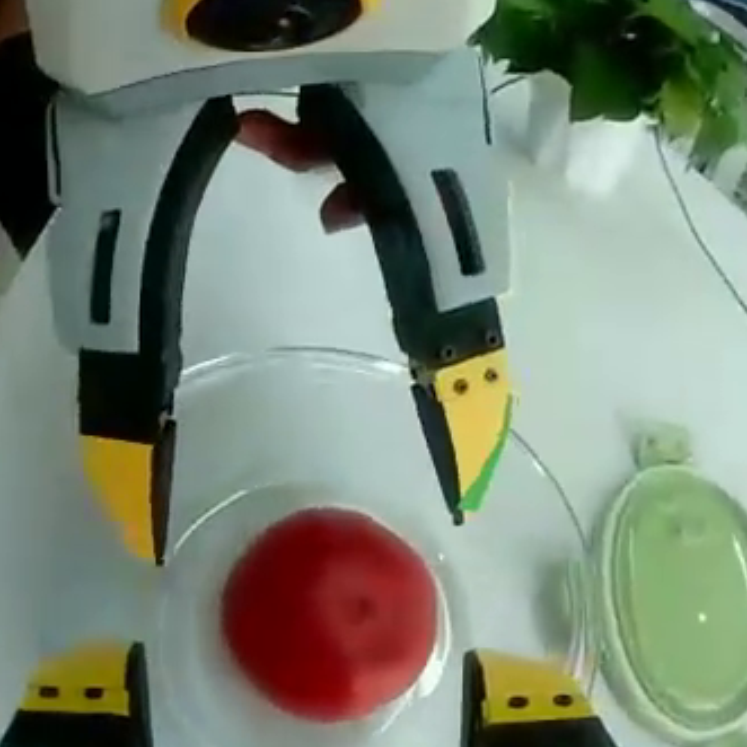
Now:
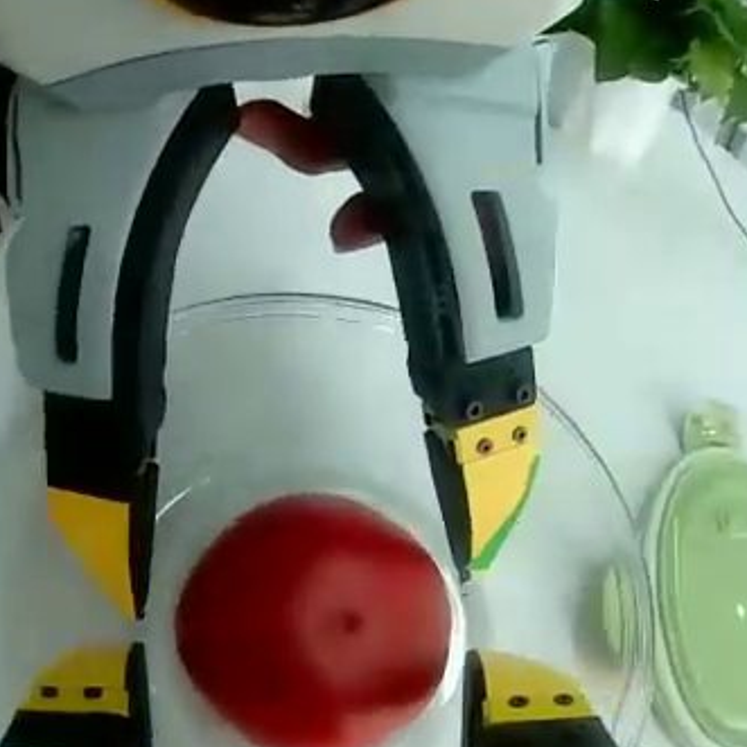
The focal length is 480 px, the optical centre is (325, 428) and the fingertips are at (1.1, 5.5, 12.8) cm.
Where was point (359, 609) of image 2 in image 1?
[363, 595]
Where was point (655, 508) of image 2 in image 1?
[610, 518]
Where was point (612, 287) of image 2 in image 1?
[576, 320]
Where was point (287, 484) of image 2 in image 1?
[291, 499]
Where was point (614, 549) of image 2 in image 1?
[570, 551]
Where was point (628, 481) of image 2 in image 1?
[582, 497]
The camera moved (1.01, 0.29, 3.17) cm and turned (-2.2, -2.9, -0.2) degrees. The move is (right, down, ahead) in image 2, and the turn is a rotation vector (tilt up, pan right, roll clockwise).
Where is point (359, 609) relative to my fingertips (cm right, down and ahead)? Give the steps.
Same point in image 1: (363, 595)
Lens distortion: small
Corrected for the turn = (363, 595) rotated by (2.2, 2.9, 0.2) degrees = (386, 576)
Disparity in y = 576 - 609 = -33 px
Pixels from centre = 576 - 428 = 148 px
Depth = (focal length × move down - pixels from centre × move ahead) / disparity = (480 × 0.29 - 148 × 3.17) / (-33) = (139.2 - 469.16) / (-33) = -329.96 / (-33) = 10.0 cm
Right of the camera ≈ 0.7 cm
Down from the camera ≈ 4.0 cm
From the fingertips = (right, down, depth) - fingertips = (0.7, 4.0, 10.0) - (1.1, 5.5, 12.8) = (-0.4, -1.5, -2.8) cm
Between the fingers? maybe
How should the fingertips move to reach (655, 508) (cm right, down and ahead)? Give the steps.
Same point in image 1: (610, 518)
Lens distortion: too large to triangulate
Depth ≈ 17.4 cm
Right of the camera ≈ 14.6 cm
Down from the camera ≈ 3.5 cm
From the fingertips = (right, down, depth) - fingertips = (14.6, 3.5, 17.4) - (1.1, 5.5, 12.8) = (13.5, -2.0, 4.6) cm
Between the fingers? no
